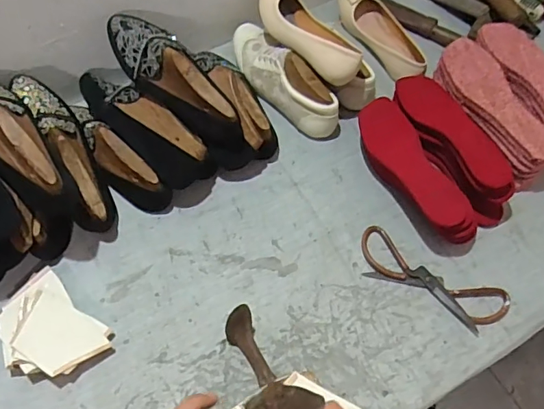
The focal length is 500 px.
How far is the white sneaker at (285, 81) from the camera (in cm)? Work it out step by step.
Edges: (233, 35), (337, 126)
True size across the view ≈ 23.2 cm
Apparent size = √((337 - 233)² + (126 - 35)²) = 138 px
Distance from the camera = focal length × true size / apparent size = 500 × 23.2 / 138 = 84.1 cm
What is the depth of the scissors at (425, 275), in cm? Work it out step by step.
Edges: (360, 244), (505, 316)
True size across the view ≈ 22.8 cm
Apparent size = √((505 - 360)² + (316 - 244)²) = 162 px
Distance from the camera = focal length × true size / apparent size = 500 × 22.8 / 162 = 70.4 cm
